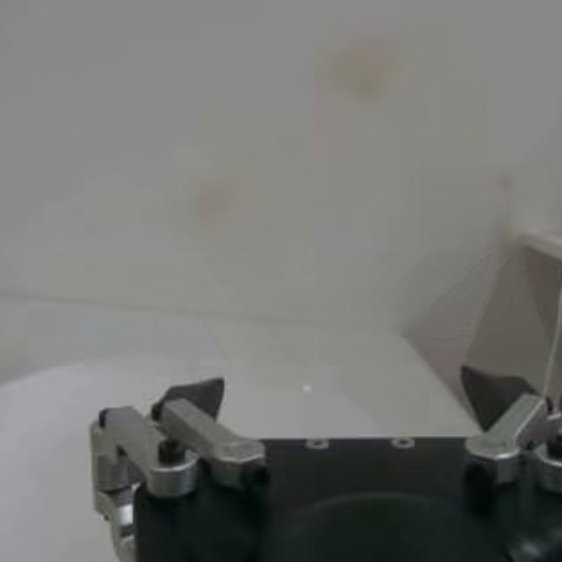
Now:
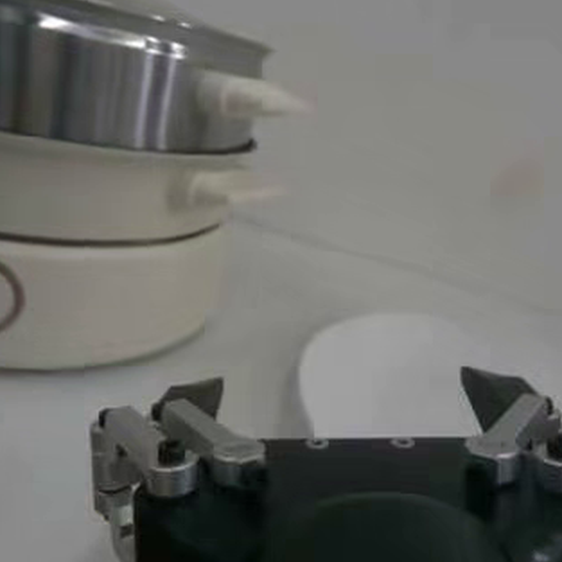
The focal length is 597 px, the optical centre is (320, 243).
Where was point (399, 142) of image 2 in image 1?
[86, 177]
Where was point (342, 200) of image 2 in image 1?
[34, 245]
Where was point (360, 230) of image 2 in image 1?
[61, 275]
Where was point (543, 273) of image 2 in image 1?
[256, 287]
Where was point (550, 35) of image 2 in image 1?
[218, 56]
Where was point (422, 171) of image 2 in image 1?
[117, 204]
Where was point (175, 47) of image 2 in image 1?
out of view
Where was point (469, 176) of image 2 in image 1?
[166, 203]
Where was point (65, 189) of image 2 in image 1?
out of view
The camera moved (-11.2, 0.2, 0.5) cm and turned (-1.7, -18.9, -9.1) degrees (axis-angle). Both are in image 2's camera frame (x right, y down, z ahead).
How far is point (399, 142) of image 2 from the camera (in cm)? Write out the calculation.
In image 1: (86, 177)
Lens distortion: small
Without the rotation = (86, 177) rotated by (1.7, 18.9, 9.1) degrees = (306, 145)
Disparity in x = 306 - 399 = -93 px
Pixels from centre = 306 - 320 = -14 px
Depth = (focal length · move right - pixels from centre · move ahead) / disparity = (597 · (-11.2) - (-14) · 0.5) / (-93) = (-6686.4 - (-7)) / (-93) = -6679.4 / (-93) = 71.8 cm
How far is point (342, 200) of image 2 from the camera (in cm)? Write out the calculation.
In image 1: (34, 245)
Lens distortion: small
Without the rotation = (34, 245) rotated by (1.7, 18.9, 9.1) degrees = (253, 201)
Disparity in x = 253 - 342 = -89 px
Pixels from centre = 253 - 320 = -67 px
Depth = (focal length · move right - pixels from centre · move ahead) / disparity = (597 · (-11.2) - (-67) · 0.5) / (-89) = (-6686.4 - (-33.5)) / (-89) = -6652.9 / (-89) = 74.8 cm
